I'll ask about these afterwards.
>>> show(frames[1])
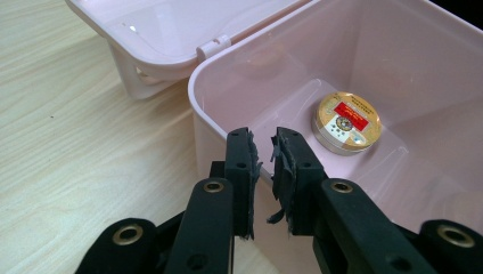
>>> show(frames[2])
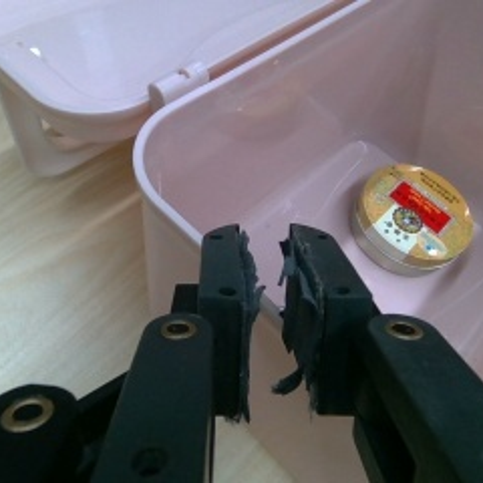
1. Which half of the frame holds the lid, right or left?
Left.
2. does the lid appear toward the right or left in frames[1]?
Left.
